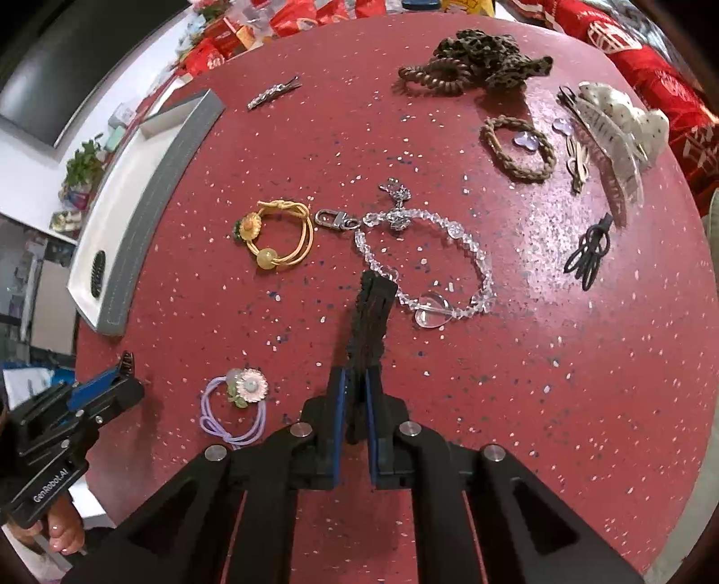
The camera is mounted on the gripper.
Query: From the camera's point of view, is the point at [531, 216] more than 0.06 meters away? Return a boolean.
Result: true
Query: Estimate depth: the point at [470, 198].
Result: 0.145 meters
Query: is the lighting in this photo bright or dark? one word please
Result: bright
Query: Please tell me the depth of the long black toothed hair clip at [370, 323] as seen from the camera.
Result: 0.132 meters
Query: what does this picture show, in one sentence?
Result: a black gripper holding a dark clip over a red speckled table scattered with hair accessories and a clear beaded strap.
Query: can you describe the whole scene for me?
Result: a round red speckled table has hair ties, hair clips and a clear beaded strap spread over it, with a long grey and white tray on the left. a black gripper reaches in from the bottom holding a dark hair clip, and another gripper is at the left edge with someone's fingers near it. red packages and a green plant are visible behind the table.
